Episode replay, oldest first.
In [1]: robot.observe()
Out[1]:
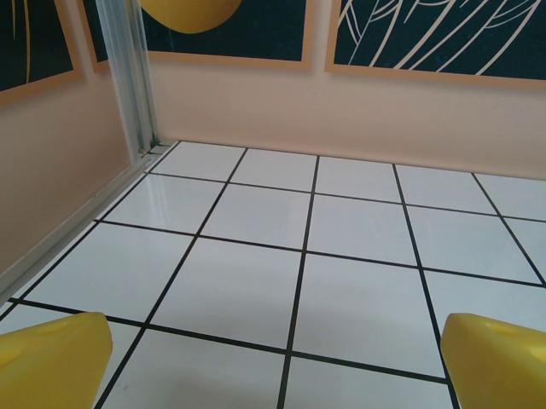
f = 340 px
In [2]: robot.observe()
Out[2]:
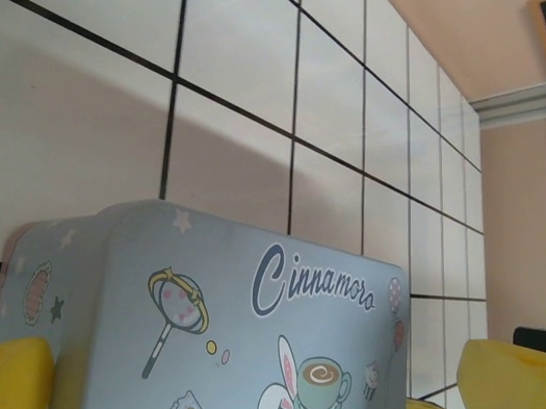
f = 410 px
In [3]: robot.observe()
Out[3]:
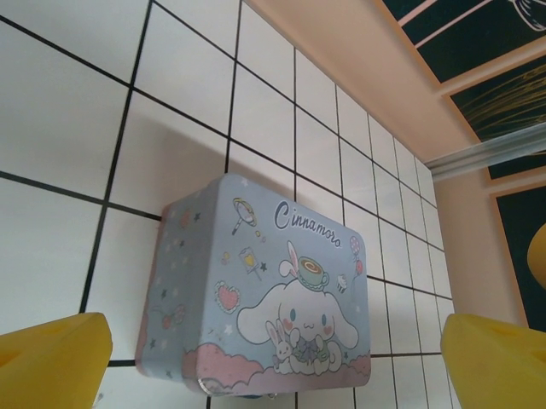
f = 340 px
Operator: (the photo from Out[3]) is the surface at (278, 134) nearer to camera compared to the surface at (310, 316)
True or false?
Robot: False.
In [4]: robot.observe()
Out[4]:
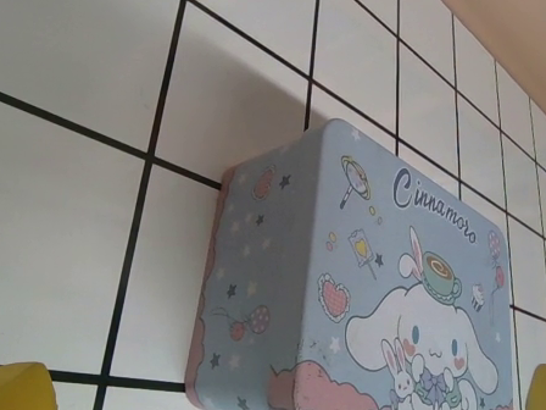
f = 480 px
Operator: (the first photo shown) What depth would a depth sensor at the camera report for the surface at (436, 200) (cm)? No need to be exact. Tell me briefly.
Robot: Somewhere near 38 cm.
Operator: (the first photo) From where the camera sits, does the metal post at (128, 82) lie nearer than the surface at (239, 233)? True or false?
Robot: False.
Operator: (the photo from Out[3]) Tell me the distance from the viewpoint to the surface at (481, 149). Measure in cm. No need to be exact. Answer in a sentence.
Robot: I'd estimate 76 cm.
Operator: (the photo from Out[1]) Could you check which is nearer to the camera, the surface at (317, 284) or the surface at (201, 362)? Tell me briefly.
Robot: Should be the surface at (201, 362).
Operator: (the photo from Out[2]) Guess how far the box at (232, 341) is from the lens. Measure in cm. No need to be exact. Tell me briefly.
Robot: Roughly 12 cm.
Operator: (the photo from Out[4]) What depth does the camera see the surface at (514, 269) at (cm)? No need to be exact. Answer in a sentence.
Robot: The camera is 49 cm from the surface at (514, 269).
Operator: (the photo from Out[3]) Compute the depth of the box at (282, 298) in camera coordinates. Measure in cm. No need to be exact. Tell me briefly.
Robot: Somewhere near 22 cm.
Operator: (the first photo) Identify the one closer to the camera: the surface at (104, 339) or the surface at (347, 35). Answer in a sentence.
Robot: It looks like the surface at (104, 339) is nearer.
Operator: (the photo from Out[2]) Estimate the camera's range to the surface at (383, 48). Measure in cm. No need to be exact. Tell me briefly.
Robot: Looks like 41 cm.
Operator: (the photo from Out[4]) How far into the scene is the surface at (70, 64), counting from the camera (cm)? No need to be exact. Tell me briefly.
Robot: Maybe 21 cm.
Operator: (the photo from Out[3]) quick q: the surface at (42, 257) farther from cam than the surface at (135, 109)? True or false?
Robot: False.
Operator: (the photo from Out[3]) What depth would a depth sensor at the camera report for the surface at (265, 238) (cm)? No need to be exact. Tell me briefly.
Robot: 22 cm, roughly.
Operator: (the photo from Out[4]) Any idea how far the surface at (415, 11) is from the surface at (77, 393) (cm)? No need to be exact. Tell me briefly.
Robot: Roughly 43 cm in a straight line.
